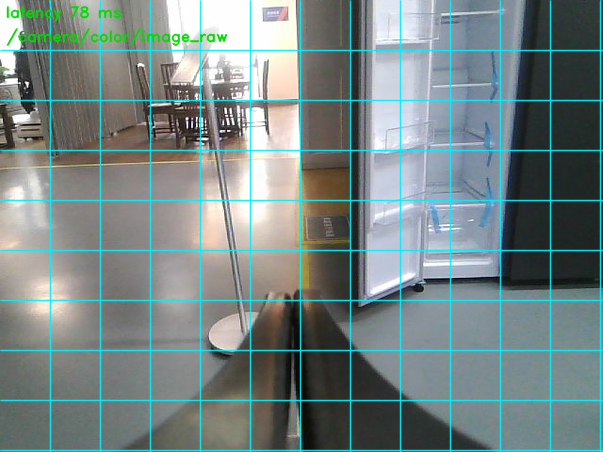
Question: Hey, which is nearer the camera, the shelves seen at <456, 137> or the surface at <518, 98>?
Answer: the surface at <518, 98>

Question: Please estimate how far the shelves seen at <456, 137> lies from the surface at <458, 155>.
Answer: approximately 0.10 m

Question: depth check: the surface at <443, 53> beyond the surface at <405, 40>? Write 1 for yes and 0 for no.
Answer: 1

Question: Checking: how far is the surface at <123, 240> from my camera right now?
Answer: approximately 2.89 m

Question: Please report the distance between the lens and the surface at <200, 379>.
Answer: approximately 1.56 m

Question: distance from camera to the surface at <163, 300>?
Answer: approximately 2.11 m

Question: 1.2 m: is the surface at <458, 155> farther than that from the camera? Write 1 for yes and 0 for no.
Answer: 1

